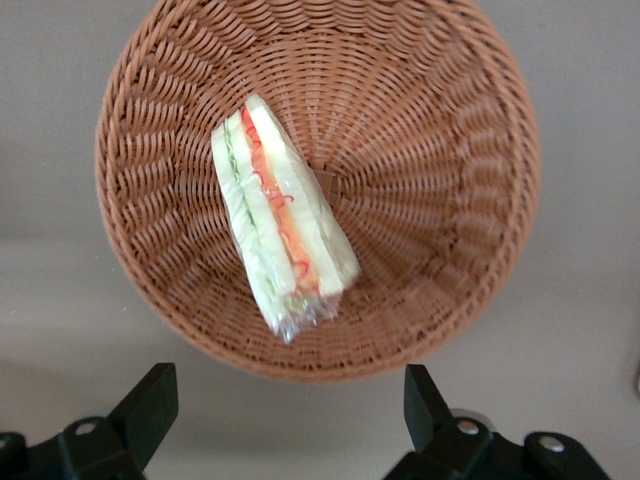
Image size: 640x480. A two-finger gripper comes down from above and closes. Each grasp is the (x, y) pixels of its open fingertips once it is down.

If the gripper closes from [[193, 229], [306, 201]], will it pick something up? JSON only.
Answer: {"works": false, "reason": "finger_hits_object"}

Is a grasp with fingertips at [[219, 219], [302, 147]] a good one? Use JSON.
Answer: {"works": true}

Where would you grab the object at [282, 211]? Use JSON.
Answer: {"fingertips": [[218, 241], [325, 178]]}

